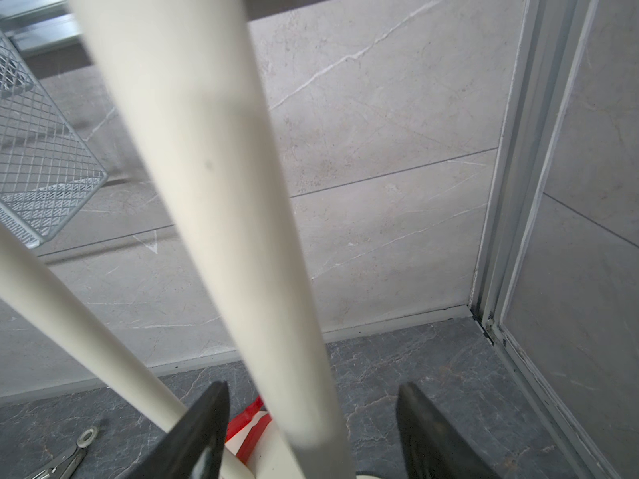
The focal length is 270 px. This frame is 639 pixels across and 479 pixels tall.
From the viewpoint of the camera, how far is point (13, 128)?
0.254 metres

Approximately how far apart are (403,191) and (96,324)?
0.302 m

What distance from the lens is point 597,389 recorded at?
10.93 inches

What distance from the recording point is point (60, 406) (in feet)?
1.371

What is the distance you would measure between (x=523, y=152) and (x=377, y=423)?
12.84 inches

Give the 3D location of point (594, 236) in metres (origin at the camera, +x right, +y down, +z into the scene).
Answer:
(0.252, -0.002, 0.249)

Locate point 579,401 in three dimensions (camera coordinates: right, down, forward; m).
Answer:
(0.290, 0.169, 0.303)

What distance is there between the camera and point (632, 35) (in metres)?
0.193

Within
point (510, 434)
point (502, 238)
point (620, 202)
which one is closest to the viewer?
point (620, 202)

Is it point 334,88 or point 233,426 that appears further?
point 334,88

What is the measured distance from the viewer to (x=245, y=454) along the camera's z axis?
0.300 meters

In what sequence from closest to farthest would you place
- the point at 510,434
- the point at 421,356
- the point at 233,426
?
the point at 233,426 < the point at 510,434 < the point at 421,356

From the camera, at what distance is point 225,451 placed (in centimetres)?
6.8

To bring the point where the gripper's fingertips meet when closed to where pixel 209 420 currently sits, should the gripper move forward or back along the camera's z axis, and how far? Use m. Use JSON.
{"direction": "back", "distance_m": 0.024}

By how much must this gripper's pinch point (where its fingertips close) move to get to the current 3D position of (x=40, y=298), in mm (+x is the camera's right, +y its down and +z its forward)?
(-128, -25, 26)

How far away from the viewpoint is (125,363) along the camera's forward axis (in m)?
0.159

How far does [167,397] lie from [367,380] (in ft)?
0.828

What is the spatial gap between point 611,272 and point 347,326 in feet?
1.003

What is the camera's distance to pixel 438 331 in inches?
15.56

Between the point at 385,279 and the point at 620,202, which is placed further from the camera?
the point at 385,279

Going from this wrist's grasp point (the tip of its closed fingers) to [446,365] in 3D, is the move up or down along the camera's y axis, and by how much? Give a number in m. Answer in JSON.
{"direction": "down", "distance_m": 0.104}

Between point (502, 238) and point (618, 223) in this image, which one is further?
point (502, 238)

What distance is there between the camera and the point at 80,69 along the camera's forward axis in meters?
0.237

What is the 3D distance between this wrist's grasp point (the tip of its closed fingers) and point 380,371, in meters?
0.307

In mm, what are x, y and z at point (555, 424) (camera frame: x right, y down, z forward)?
(257, 187, 295)

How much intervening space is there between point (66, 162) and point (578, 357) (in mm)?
573

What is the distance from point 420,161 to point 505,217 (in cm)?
12.8
